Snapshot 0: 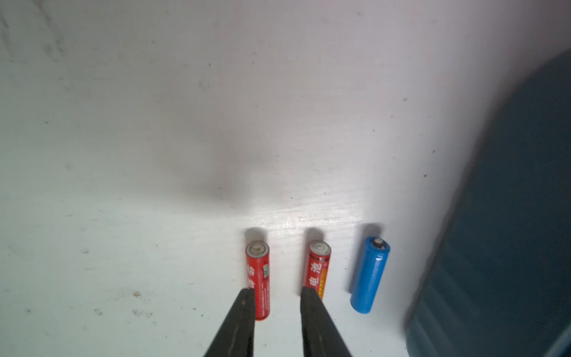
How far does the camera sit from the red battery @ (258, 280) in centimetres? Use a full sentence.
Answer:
As far as I can tell, the red battery @ (258, 280) is 12 centimetres from the camera.
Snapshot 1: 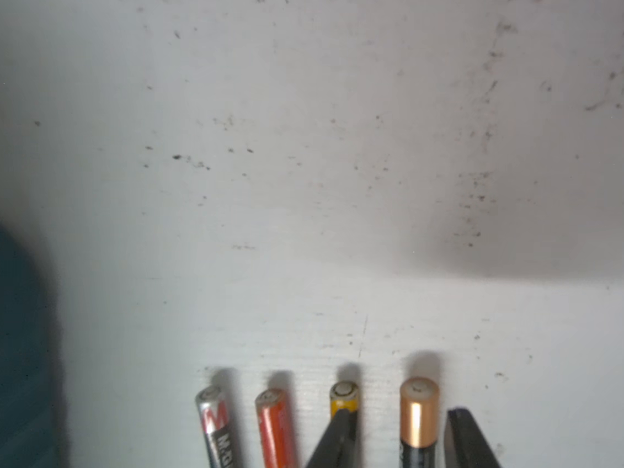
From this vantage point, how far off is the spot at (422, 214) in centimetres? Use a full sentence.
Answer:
The photo places the spot at (422, 214) at a depth of 12 centimetres.
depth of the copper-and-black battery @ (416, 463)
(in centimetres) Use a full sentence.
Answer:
Along the camera's viewing axis, the copper-and-black battery @ (416, 463) is 13 centimetres out.
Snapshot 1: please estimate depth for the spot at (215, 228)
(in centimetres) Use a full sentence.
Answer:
Along the camera's viewing axis, the spot at (215, 228) is 14 centimetres out.
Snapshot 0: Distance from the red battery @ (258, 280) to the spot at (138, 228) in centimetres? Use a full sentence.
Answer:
The distance of the spot at (138, 228) from the red battery @ (258, 280) is about 7 centimetres.
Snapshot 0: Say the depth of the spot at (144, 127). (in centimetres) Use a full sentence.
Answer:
The distance between the lens and the spot at (144, 127) is 9 centimetres.
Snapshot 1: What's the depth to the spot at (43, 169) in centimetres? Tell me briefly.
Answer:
The spot at (43, 169) is at a depth of 16 centimetres.
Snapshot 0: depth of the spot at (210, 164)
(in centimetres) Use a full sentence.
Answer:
As far as I can tell, the spot at (210, 164) is 10 centimetres from the camera.
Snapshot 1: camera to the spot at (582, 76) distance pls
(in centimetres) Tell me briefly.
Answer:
The depth of the spot at (582, 76) is 10 centimetres.
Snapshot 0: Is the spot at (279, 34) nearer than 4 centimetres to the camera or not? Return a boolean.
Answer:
False
